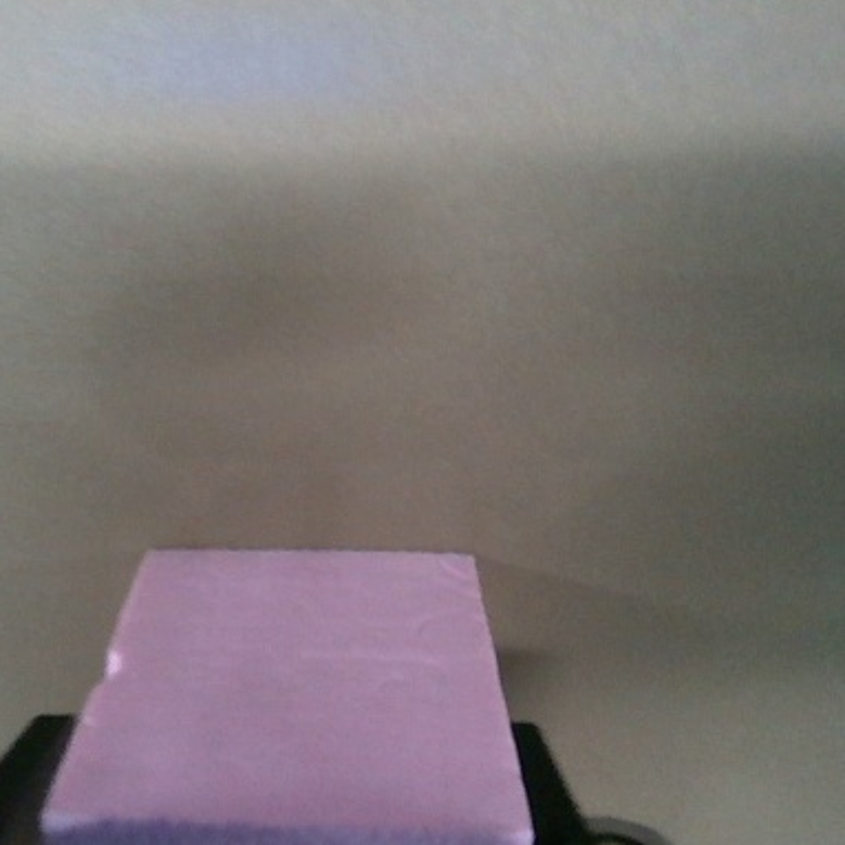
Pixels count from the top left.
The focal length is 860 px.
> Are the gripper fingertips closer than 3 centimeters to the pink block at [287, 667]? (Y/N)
N.
